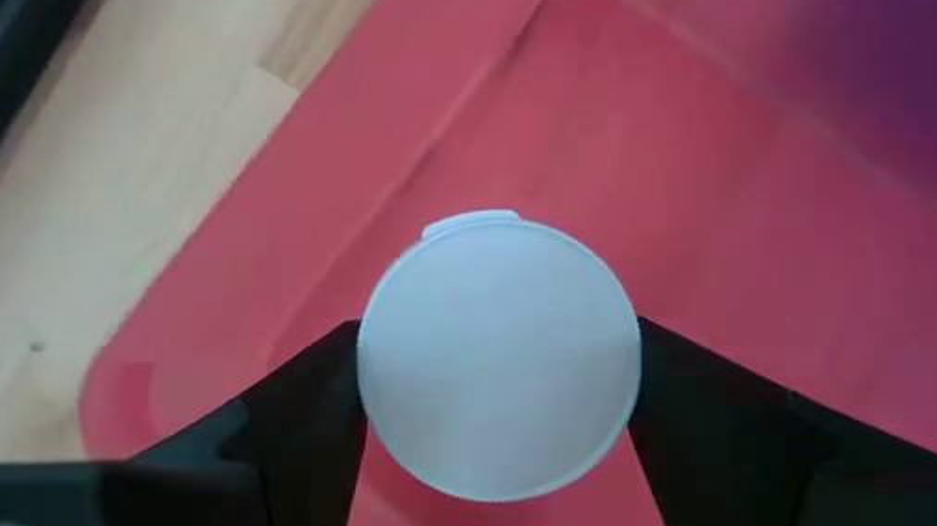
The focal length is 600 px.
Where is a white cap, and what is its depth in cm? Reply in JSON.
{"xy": [500, 326], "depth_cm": 9.6}
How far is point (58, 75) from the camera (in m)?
0.220
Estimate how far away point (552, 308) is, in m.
0.095
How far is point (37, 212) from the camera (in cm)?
21.8
